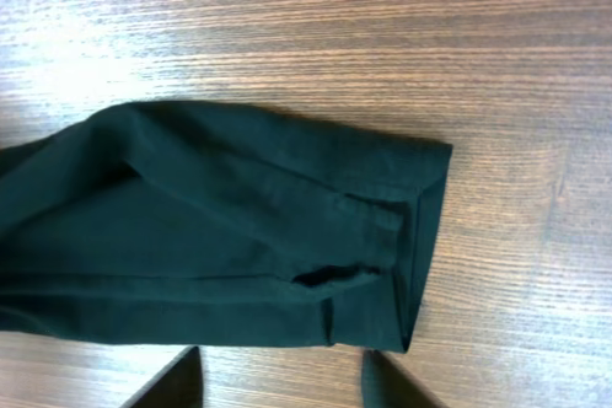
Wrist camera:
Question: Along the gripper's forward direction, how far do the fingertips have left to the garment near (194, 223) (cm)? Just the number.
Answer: 15

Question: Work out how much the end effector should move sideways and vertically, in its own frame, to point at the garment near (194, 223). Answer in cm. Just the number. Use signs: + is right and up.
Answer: -6, -3

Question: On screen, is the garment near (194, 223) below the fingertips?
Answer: no

